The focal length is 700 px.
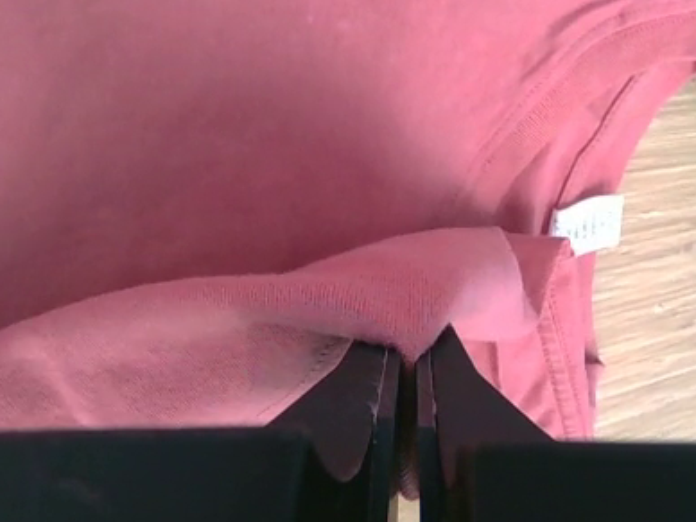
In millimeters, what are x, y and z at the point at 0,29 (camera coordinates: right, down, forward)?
(-81, -54, 172)

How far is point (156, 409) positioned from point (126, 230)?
0.171 feet

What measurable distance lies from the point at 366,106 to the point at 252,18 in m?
0.045

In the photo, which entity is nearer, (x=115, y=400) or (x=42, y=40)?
(x=42, y=40)

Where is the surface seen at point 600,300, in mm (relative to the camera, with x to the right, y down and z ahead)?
(116, 18, 314)

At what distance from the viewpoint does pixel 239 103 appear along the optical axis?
0.659 feet

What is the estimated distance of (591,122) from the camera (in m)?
0.255

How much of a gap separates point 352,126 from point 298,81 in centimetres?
2.3

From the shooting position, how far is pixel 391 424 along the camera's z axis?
0.279 ft

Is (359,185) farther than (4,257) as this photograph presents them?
Yes

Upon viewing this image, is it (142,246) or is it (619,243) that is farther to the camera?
(619,243)

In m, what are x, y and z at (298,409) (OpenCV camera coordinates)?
(-0.006, 0.019, 0.091)

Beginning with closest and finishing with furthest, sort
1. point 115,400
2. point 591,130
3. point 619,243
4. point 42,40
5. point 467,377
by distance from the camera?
point 467,377, point 42,40, point 115,400, point 591,130, point 619,243

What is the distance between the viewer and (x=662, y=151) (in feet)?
0.911

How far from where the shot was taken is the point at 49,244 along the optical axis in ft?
0.671

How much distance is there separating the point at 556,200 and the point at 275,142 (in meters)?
0.119

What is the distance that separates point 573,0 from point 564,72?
0.079 feet

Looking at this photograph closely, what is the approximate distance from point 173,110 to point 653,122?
0.604 ft

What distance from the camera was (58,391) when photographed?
7.70 inches

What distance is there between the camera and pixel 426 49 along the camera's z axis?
213 millimetres

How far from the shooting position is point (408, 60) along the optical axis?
0.213m

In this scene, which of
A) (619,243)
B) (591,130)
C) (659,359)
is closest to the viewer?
(591,130)

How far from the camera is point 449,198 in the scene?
0.247 metres
